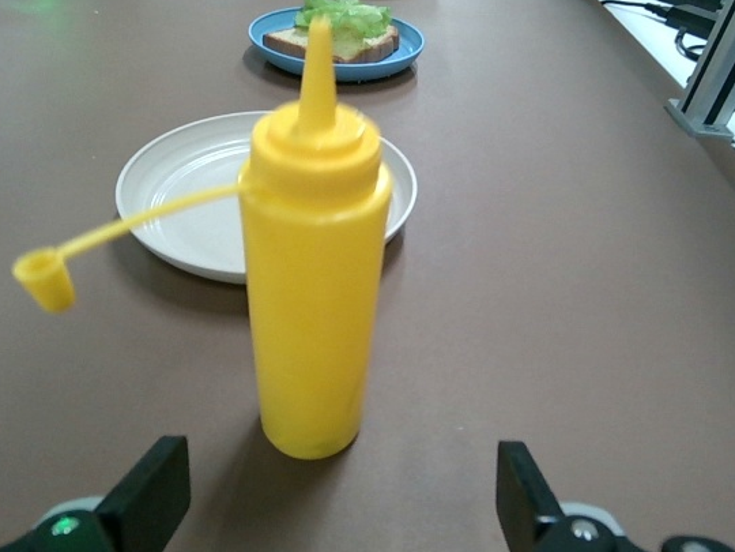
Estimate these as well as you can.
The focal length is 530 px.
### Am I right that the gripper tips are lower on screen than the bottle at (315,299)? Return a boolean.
True.

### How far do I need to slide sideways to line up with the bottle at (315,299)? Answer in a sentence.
The left/right displacement of the bottle at (315,299) relative to the tool tip is 1.1 cm left.

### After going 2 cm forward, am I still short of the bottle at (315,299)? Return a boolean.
False

